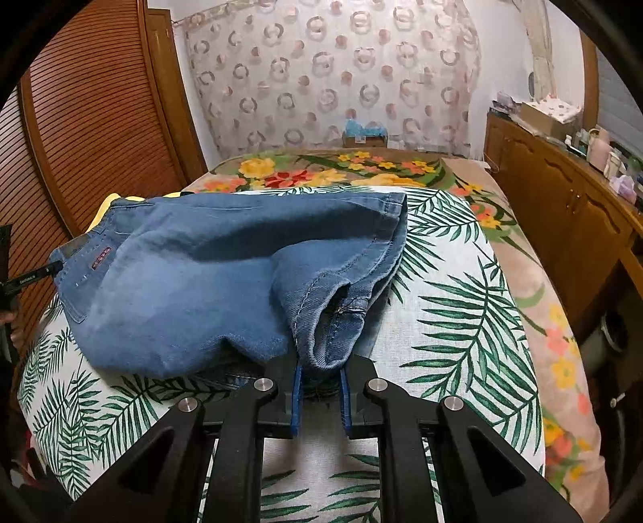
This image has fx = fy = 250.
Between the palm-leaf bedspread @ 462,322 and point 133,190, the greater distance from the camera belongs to point 133,190.
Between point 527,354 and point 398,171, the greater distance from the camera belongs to point 398,171.
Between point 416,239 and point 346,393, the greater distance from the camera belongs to point 416,239.
